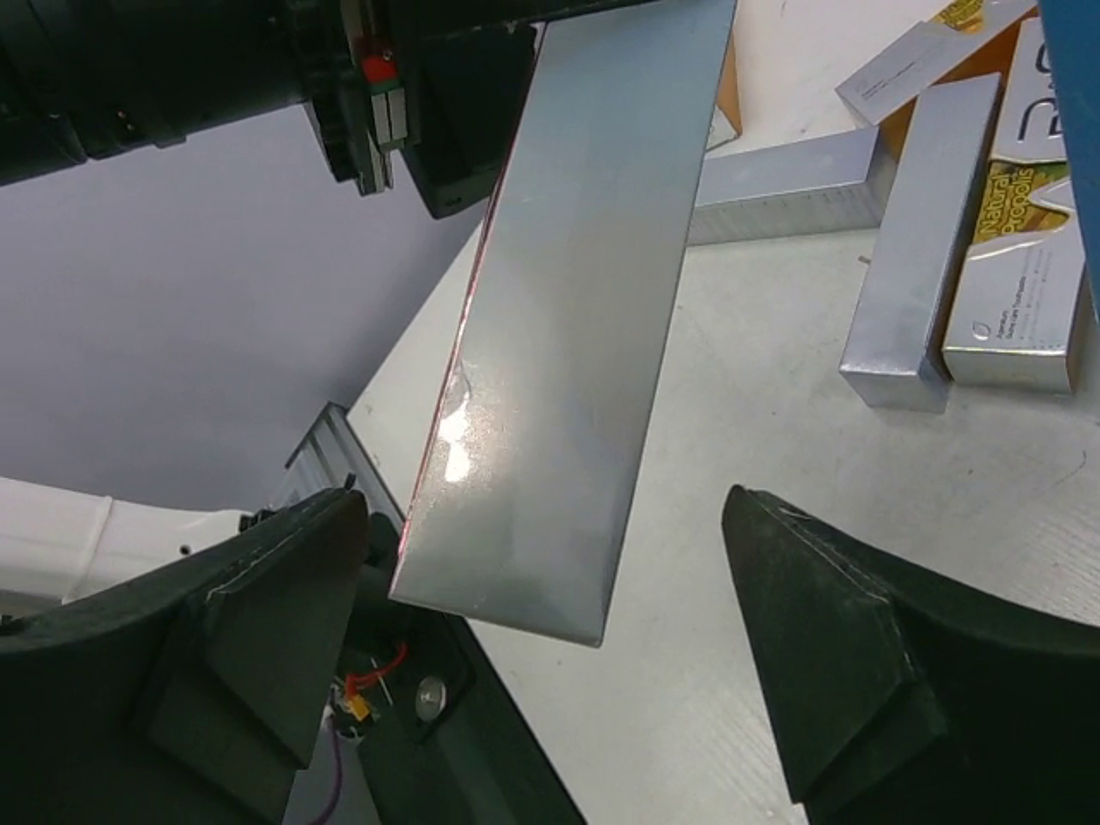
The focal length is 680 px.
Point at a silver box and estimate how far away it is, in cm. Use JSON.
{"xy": [891, 365], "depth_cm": 31.2}
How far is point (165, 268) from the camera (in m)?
0.601
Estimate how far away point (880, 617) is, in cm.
8.3
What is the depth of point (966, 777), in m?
0.066
